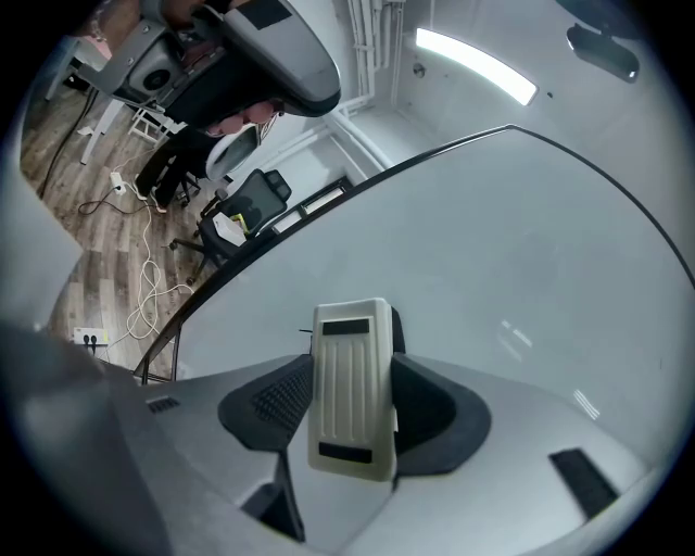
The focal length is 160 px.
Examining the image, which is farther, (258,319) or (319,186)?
(319,186)

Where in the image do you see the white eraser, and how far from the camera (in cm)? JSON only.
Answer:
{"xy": [350, 370], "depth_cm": 8.9}

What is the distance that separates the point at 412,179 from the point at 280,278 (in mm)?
224

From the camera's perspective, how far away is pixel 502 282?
10.6 cm

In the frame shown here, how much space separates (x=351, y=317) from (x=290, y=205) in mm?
2535

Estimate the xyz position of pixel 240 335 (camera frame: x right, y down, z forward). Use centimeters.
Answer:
(-14.1, 7.3, 18.2)

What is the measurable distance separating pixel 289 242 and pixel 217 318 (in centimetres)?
17.0

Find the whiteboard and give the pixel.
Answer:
(512, 260)

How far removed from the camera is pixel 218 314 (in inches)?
8.75

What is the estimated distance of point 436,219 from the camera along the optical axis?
15.9cm

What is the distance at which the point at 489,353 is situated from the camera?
0.09 metres

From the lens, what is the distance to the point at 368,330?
0.314 feet

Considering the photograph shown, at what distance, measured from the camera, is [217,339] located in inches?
7.73

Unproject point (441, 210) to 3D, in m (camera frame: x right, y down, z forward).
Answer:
(0.100, -0.075, 0.163)

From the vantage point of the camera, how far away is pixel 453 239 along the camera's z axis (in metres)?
0.14

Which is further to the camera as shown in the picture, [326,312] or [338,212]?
[338,212]

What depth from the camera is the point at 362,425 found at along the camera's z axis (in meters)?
0.07

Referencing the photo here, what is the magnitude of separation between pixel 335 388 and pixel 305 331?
7.3 cm

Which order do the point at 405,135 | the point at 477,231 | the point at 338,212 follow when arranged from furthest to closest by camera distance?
the point at 405,135 → the point at 338,212 → the point at 477,231
